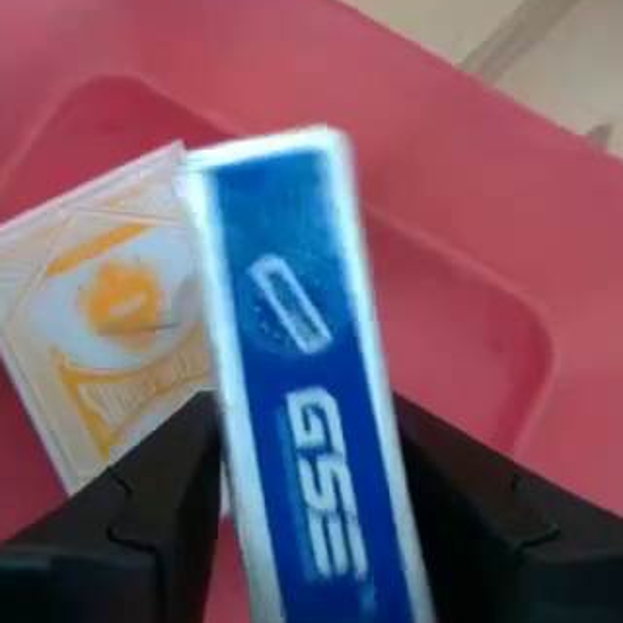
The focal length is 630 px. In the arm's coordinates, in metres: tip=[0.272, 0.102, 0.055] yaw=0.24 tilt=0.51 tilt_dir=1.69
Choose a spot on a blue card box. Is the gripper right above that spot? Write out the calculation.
Blue card box: pixel (296, 368)
Spot straight below the gripper: (297, 414)
Offset right in the image ≈ -0.006 m
Offset up in the image ≈ 0.006 m
Image right, in the arm's axes = (cos(yaw), sin(yaw)) = (cos(0.24), sin(0.24)) = (0.971, 0.238)
Image up, in the arm's axes = (-sin(yaw), cos(yaw)) = (-0.238, 0.971)
Move = offset right * image right + offset up * image up = -0.006 * (0.971, 0.238) + 0.006 * (-0.238, 0.971) = (-0.007, 0.004) m
New position = tip + move = (0.272, 0.102) + (-0.007, 0.004) = (0.265, 0.106) m
Length of the move = sqrt((-0.007)^2 + 0.004^2) = 0.008 m
Lined up (within 0.02 m)? 0.008 < 0.02, so yes
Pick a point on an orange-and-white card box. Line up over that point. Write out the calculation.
Orange-and-white card box: pixel (98, 328)
Spot straight below the gripper: (297, 414)
Offset right in the image ≈ -0.042 m
Offset up in the image ≈ 0.021 m
Image right, in the arm's axes = (cos(yaw), sin(yaw)) = (cos(0.24), sin(0.24)) = (0.971, 0.238)
Image up, in the arm's axes = (-sin(yaw), cos(yaw)) = (-0.238, 0.971)
Move = offset right * image right + offset up * image up = -0.042 * (0.971, 0.238) + 0.021 * (-0.238, 0.971) = (-0.046, 0.010) m
New position = tip + move = (0.272, 0.102) + (-0.046, 0.010) = (0.226, 0.112) m
Length of the move = sqrt((-0.046)^2 + 0.010^2) = 0.047 m
Lined up to begin with (within 0.02 m)? 0.047 >= 0.02, so no
